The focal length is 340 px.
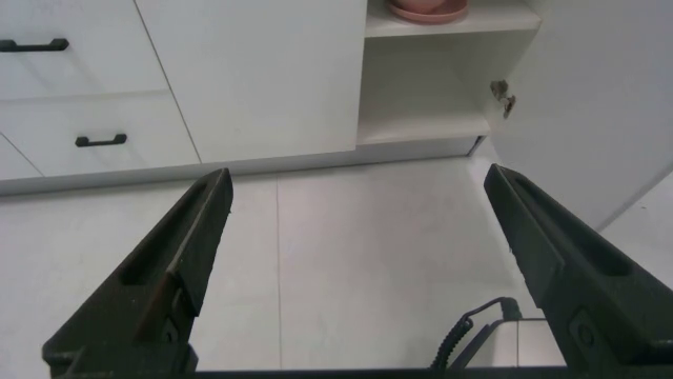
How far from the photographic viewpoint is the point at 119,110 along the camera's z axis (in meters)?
0.71

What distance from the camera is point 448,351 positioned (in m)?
0.66

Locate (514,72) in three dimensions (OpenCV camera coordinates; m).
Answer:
(0.425, -0.290, 0.815)

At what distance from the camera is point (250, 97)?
0.72 metres

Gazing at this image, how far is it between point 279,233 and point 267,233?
2.9cm

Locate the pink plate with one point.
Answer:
(426, 11)

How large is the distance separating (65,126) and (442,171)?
92.5cm

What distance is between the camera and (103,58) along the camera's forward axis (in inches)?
24.48

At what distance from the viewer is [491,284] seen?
30.75 inches

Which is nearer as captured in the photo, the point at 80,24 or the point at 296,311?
the point at 80,24

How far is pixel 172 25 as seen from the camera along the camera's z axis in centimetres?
59.5

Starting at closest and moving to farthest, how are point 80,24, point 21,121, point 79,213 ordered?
point 80,24
point 21,121
point 79,213

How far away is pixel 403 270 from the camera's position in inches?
31.48

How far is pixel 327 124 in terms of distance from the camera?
31.97 inches

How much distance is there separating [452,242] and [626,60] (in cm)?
48.3

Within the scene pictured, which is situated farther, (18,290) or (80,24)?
(18,290)

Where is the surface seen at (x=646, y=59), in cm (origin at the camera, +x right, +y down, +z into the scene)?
(48.8, -21.2, 54.0)

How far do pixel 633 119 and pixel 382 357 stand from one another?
0.62m
